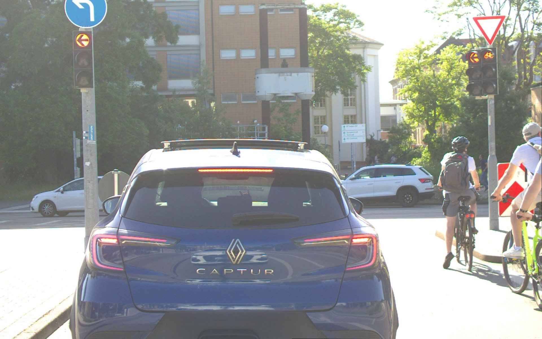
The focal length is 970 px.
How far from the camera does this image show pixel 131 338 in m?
4.85

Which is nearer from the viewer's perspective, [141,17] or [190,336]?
[190,336]

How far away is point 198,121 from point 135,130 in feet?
43.2

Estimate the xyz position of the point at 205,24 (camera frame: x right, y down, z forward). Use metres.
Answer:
(-5.24, -11.59, 79.64)

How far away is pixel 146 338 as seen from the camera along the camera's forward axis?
4819 mm

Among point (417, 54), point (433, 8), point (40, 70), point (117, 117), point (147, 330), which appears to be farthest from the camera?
point (417, 54)

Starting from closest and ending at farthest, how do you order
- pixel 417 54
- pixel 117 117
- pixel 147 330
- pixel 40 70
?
1. pixel 147 330
2. pixel 40 70
3. pixel 117 117
4. pixel 417 54

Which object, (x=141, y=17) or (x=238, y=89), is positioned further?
(x=238, y=89)

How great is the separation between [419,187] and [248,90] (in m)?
43.9

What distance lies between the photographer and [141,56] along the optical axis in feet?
180

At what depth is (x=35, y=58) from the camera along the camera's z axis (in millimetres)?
50415

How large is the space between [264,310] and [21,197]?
48.0 metres

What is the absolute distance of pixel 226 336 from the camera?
16.0 ft

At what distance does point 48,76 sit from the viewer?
52.8 m

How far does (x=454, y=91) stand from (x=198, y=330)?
72.5 m

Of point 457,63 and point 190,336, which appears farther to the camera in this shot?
point 457,63

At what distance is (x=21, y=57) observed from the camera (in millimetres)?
51009

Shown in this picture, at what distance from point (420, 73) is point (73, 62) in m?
34.4

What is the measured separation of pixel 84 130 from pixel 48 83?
127 inches

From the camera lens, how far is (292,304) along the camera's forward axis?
487cm

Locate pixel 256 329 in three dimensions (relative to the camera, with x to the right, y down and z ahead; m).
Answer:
(-0.06, 0.82, 4.89)

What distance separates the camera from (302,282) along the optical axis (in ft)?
16.1

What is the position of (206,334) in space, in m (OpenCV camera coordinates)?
(-0.32, 0.84, 4.85)
